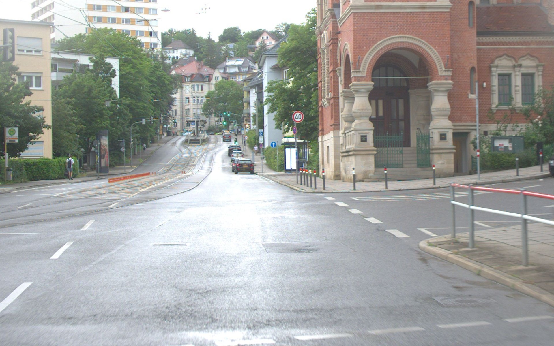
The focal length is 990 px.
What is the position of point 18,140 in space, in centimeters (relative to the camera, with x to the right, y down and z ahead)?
(-1670, -186, 6419)

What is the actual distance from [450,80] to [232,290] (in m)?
35.3

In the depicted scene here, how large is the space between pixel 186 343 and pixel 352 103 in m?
45.1

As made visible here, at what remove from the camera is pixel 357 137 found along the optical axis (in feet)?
156

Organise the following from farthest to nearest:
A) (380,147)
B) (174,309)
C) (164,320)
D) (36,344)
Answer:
1. (380,147)
2. (174,309)
3. (164,320)
4. (36,344)

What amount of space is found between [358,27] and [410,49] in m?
3.52

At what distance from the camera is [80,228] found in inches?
797

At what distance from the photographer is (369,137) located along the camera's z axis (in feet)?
147

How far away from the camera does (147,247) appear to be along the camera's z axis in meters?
16.2

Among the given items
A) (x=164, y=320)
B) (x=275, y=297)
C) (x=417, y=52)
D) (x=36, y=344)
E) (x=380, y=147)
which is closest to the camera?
(x=36, y=344)

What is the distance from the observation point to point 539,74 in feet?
174

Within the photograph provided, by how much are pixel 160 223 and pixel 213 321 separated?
39.3 ft

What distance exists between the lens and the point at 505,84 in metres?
49.2

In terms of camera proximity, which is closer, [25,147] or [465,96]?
[465,96]

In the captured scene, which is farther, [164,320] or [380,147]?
[380,147]

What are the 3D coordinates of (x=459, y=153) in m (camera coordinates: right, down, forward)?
(8.39, -0.70, 45.00)

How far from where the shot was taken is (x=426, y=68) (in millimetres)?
48541

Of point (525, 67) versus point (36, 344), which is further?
point (525, 67)

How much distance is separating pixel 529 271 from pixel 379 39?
33631 millimetres

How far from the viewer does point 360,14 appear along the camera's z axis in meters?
45.2

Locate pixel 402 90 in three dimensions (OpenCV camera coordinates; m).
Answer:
(6.34, -3.89, 49.21)

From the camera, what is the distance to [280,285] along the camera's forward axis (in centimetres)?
1165

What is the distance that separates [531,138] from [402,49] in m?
8.44
